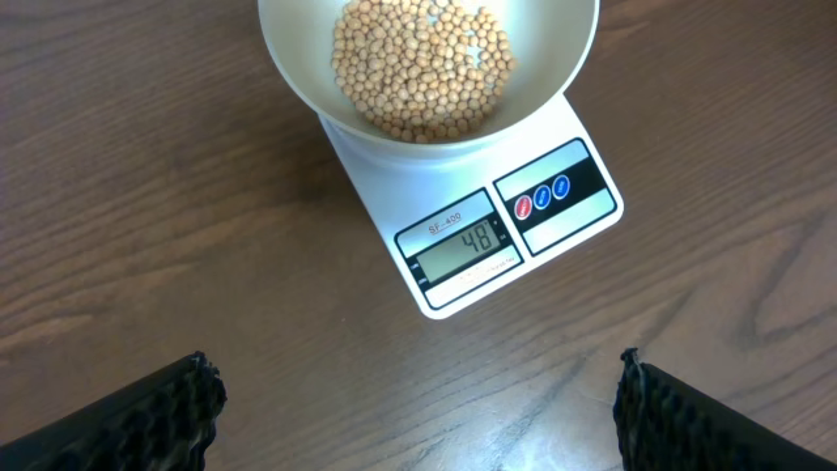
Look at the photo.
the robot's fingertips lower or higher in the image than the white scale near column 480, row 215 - lower
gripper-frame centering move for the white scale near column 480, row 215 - 3.7 cm to the right; 3.6 cm down
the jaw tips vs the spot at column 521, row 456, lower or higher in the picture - higher
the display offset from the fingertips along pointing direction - 17.2 cm
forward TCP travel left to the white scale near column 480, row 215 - 18.1 cm
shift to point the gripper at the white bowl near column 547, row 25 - 7.1 cm to the right; 7.4 cm up
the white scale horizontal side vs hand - right
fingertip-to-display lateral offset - 3.4 cm to the right
